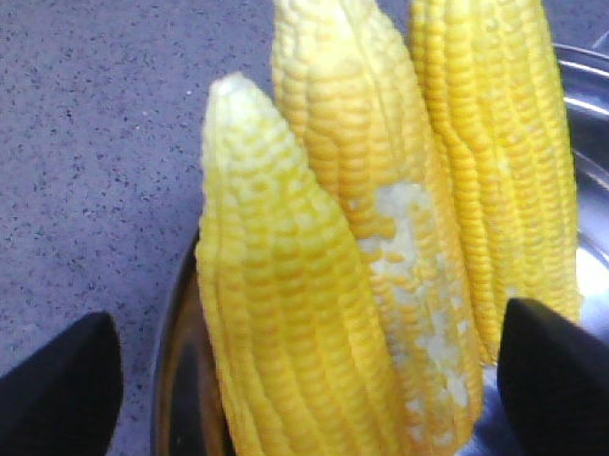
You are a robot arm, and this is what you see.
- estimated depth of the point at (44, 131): 332 mm
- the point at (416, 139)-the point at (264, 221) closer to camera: the point at (264, 221)
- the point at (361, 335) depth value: 158 mm
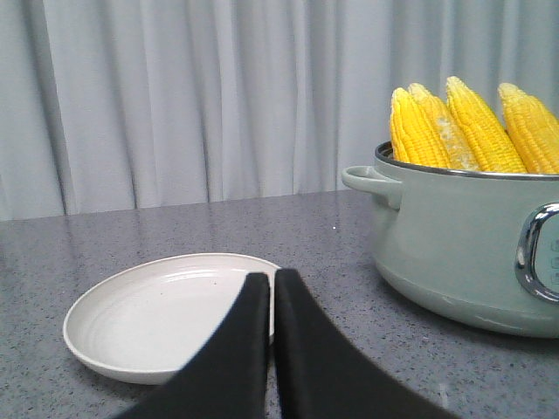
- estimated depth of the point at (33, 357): 360 mm
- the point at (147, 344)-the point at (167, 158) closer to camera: the point at (147, 344)
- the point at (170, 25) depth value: 718 mm
